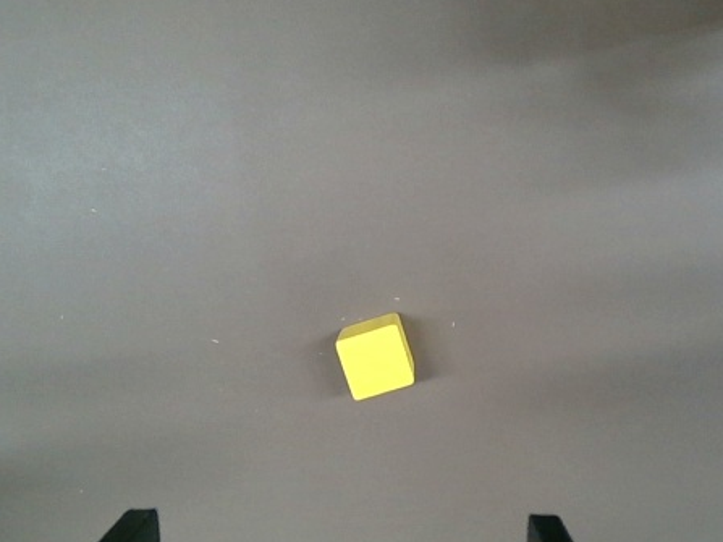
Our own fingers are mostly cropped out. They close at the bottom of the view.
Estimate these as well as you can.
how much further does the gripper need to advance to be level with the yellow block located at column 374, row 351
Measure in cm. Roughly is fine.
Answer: 31 centimeters.
